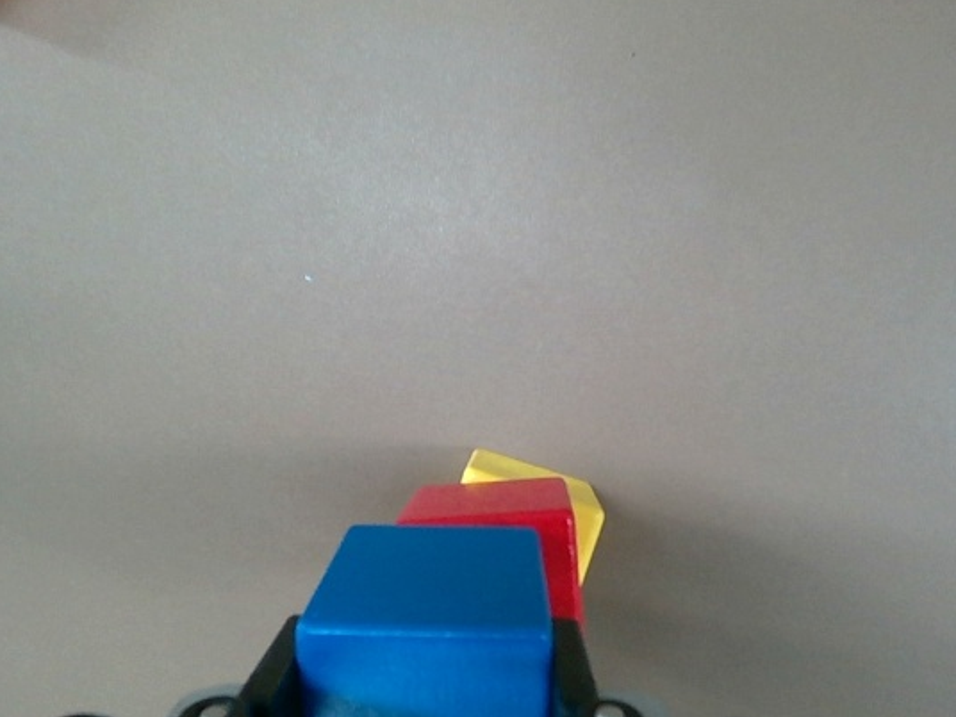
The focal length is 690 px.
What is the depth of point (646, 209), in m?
0.268
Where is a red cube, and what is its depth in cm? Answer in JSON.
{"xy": [535, 505], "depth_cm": 19.8}
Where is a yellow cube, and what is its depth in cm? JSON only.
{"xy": [487, 466], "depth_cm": 24.9}
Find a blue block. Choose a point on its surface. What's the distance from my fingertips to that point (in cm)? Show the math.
Where the fingertips would meet: at (437, 657), depth ≈ 16.4 cm
Blue block: at (425, 634), depth ≈ 13.3 cm
Forward = object depth - fingertip depth = 13.3 - 16.4 = -3.1 cm
Right of the fingertips ≈ 0.0 cm
Down from the fingertips ≈ -1.6 cm
Straight-line distance = sqrt(forward^2 + right^2 + down^2) = sqrt((-3.1)^2 + 0.0^2 + (-1.6)^2) = 3.5 cm
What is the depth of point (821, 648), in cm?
28.1
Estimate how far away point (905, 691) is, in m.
0.280
